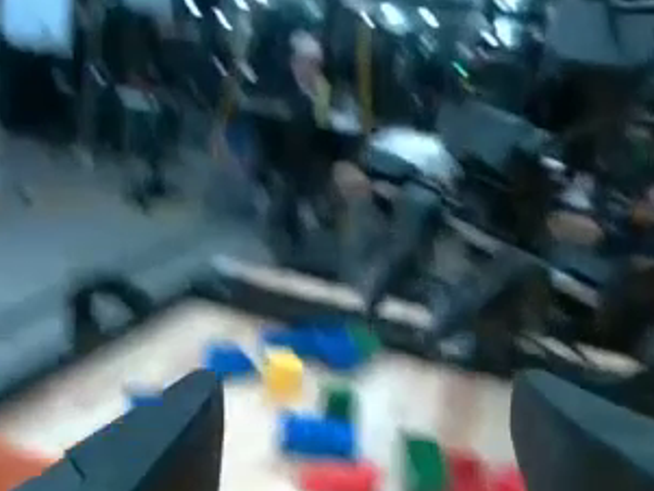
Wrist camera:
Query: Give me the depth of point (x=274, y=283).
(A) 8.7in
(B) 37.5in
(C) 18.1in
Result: B
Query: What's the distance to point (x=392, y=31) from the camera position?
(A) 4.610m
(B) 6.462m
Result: A
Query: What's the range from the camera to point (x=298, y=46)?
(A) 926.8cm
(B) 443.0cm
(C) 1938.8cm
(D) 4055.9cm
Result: B
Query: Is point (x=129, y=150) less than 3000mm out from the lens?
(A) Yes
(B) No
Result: B
